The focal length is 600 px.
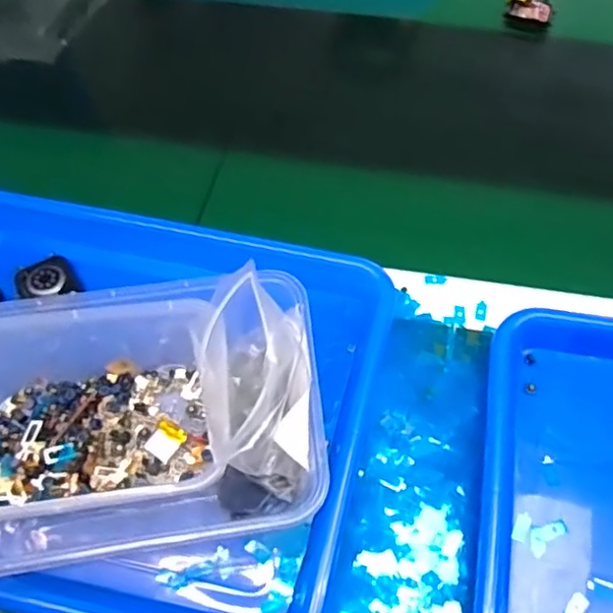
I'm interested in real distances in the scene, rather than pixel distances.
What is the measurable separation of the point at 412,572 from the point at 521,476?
0.084 metres

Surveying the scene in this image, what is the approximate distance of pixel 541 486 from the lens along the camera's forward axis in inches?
13.13

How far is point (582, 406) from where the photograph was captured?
14.10 inches

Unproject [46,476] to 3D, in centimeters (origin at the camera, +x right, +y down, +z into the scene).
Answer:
(-14.2, 9.9, 35.6)

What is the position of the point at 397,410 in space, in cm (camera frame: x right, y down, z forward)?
(6.1, 6.9, 37.4)

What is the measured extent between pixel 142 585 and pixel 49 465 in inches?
3.45

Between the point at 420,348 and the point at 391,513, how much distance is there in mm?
112

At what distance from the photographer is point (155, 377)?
0.389 meters

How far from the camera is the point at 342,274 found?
396mm

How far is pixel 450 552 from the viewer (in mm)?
328

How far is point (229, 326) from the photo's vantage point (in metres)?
0.353

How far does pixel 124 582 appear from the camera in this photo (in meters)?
0.325

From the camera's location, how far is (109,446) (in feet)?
1.203

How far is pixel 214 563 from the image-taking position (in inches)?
13.29

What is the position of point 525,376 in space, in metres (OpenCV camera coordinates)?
(0.144, 0.047, 0.366)
